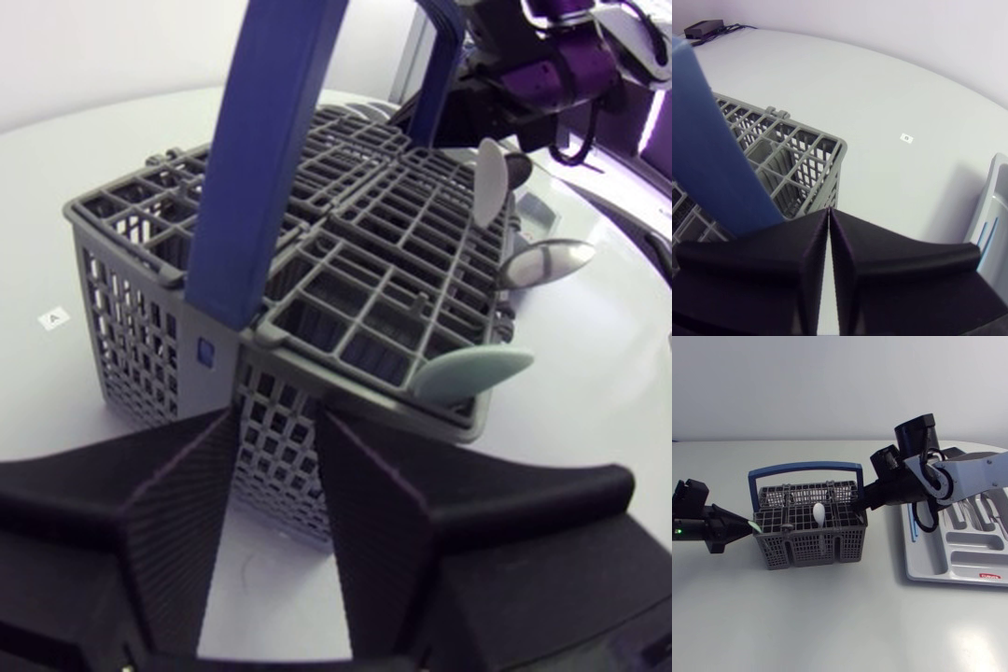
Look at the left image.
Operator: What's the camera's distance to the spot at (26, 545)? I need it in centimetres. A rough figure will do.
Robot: I'd estimate 3 centimetres.
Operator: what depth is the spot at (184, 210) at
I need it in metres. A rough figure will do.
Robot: Approximately 0.14 metres.
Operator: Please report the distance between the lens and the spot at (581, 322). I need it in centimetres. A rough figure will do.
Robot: Estimated at 41 centimetres.
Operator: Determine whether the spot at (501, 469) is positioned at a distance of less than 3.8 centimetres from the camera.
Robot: no
